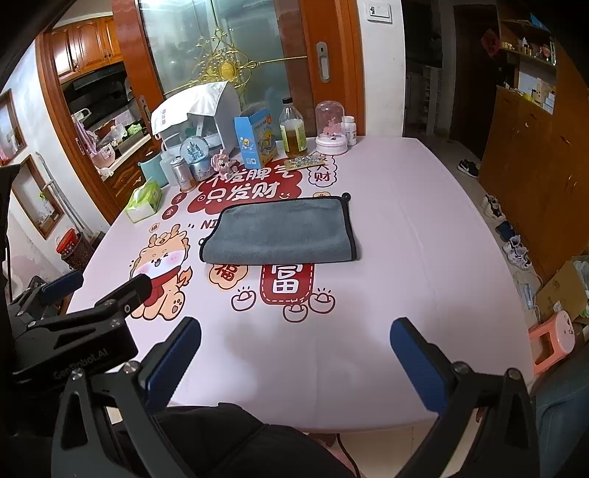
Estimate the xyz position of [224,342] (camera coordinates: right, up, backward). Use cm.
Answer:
(-11.5, -14.4, -33.0)

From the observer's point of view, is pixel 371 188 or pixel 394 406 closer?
pixel 394 406

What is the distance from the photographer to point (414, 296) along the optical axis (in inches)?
13.11

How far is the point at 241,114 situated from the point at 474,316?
28.77 inches

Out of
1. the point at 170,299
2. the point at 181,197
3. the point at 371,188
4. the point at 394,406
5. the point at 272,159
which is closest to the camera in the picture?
the point at 394,406

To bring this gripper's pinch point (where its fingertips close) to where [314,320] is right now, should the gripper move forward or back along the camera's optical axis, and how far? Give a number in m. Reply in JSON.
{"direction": "forward", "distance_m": 0.207}

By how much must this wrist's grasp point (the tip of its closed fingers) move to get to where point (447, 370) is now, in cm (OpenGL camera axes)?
(6.0, -1.1, 6.3)

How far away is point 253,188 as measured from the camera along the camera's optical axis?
0.603 metres

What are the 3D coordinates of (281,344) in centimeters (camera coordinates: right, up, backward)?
(-2.1, -13.8, -31.8)

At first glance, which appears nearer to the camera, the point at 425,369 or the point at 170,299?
the point at 425,369

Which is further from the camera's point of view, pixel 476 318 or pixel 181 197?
pixel 181 197

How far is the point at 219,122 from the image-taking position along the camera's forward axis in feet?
2.126

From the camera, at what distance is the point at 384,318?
0.319 m

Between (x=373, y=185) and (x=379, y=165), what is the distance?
0.120 meters

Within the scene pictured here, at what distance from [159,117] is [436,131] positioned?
3489 mm

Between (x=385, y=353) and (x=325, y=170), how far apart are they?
50.5cm

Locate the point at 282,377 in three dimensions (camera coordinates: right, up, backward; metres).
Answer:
(-0.018, -0.177, -0.286)

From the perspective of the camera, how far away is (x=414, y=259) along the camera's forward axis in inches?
14.93

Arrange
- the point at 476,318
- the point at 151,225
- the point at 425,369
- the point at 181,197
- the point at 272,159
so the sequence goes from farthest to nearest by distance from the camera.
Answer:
the point at 272,159, the point at 181,197, the point at 151,225, the point at 476,318, the point at 425,369

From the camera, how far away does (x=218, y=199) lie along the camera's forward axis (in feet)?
1.952

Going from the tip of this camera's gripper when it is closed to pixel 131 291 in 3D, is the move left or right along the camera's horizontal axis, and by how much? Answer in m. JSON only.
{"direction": "left", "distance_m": 0.104}

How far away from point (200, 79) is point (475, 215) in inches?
41.24

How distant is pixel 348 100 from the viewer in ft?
2.208

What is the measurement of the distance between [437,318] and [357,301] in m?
0.140

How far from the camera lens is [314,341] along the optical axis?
1.032 ft

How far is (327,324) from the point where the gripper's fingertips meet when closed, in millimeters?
218

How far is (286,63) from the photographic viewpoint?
61.2cm
